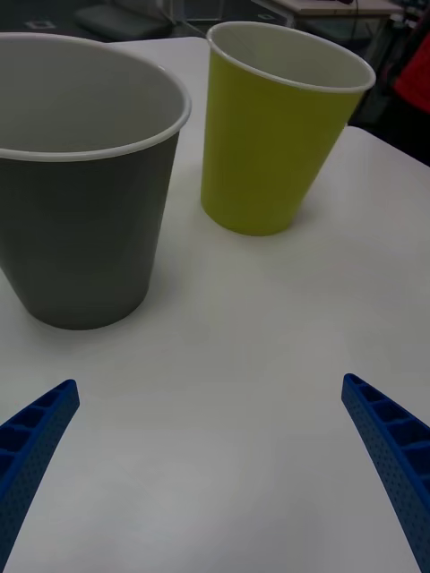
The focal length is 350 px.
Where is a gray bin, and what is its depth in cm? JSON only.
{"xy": [81, 206], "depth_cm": 25.0}
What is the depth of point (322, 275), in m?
0.513
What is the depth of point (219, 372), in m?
0.391
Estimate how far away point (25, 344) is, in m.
0.374
